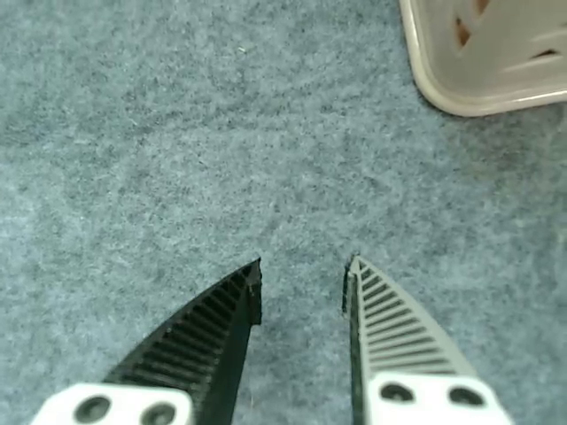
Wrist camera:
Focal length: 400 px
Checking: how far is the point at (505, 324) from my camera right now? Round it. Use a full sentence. The estimated depth of the point at (505, 324) from the camera is 12 cm.
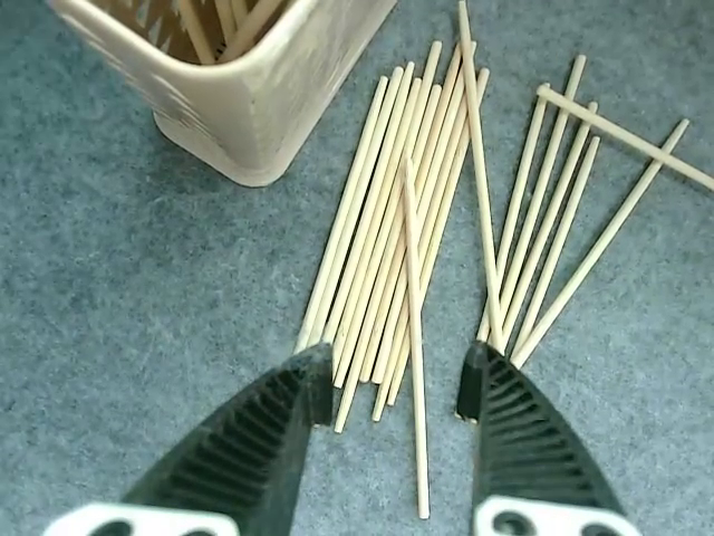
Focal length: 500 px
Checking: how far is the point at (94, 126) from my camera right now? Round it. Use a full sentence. The estimated depth of the point at (94, 126) from the camera is 26 cm.
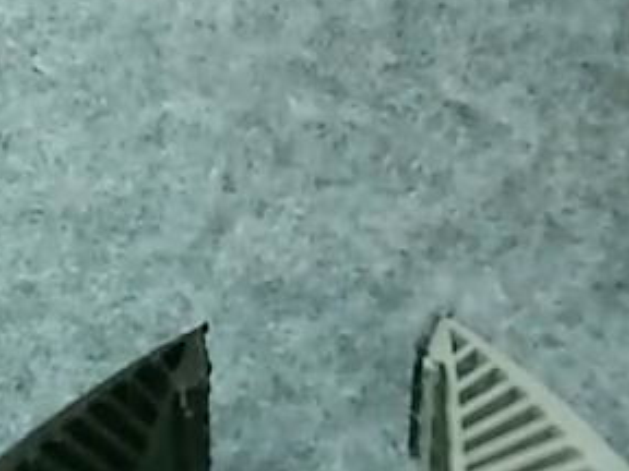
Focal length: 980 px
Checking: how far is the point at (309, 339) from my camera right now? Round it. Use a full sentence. The estimated depth of the point at (309, 339) from the camera is 13 cm.
